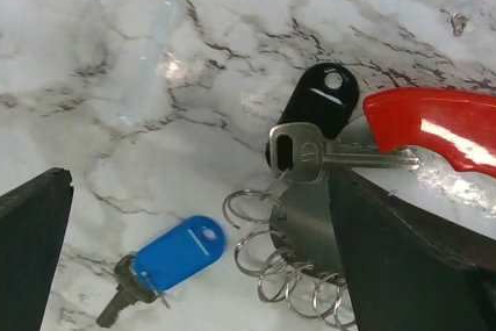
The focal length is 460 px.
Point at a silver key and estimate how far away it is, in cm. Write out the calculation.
Location: (301, 155)
Edges: (271, 152), (411, 152)
Apparent span = 411 - 271 = 140 px
Real span ≈ 5.0 cm
Depth = focal length · real span / apparent span = 460 · 5.0 / 140 = 16.4 cm
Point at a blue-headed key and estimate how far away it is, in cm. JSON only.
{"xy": [191, 245], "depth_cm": 19.9}
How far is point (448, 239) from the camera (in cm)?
8.4
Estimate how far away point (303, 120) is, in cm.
16.7
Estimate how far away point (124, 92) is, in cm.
19.0
